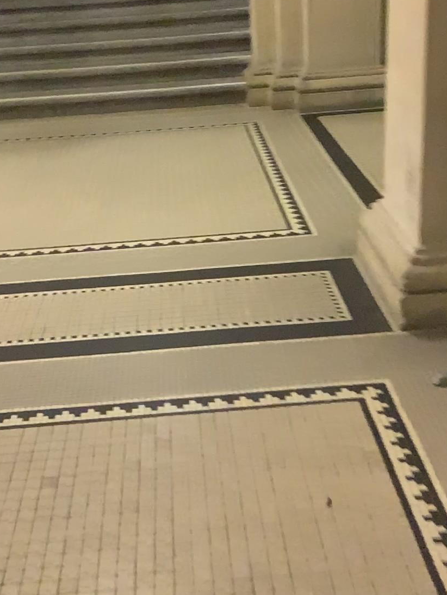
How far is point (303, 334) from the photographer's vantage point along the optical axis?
3082mm

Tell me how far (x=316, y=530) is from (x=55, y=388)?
3.43 ft

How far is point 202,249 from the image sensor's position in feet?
12.7

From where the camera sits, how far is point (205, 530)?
2159 mm

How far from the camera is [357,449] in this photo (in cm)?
244

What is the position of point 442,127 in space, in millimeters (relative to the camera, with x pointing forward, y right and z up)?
(2978, 750, 584)

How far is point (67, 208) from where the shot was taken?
4.47 meters

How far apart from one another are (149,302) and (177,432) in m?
0.91

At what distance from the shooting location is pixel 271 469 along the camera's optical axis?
7.79 ft

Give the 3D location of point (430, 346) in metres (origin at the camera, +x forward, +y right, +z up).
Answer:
(2.94, 0.69, -0.16)

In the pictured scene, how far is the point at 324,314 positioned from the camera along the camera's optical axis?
3.22 m

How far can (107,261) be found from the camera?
377cm

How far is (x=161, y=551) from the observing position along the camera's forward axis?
6.89 ft

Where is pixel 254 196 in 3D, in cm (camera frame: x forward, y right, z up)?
(456, 17, 53)
